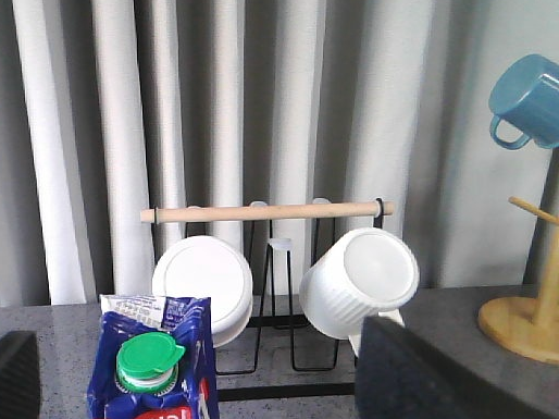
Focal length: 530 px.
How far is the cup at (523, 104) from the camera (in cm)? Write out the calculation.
True size ~ 8.8 cm
Endpoints: (523, 58), (523, 145)
Size in the image = 145 - 58 = 87 px
Depth = focal length * true size / size in the image = 530 * 8.8 / 87 = 53.6 cm
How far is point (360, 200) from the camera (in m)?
0.672
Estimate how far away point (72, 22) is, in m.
0.587
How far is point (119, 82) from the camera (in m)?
0.578
